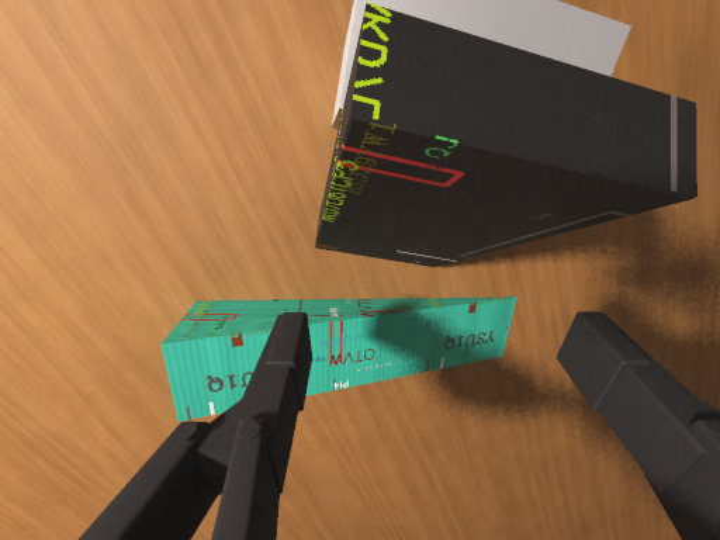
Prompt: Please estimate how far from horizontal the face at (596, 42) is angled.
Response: About 0 deg.

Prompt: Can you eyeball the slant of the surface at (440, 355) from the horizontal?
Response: About 12 deg.

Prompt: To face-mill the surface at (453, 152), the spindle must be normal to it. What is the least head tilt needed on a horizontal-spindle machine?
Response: About 27 deg.

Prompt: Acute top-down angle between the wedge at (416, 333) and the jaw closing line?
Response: About 3 deg.

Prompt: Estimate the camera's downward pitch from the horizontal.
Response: About 68 deg.

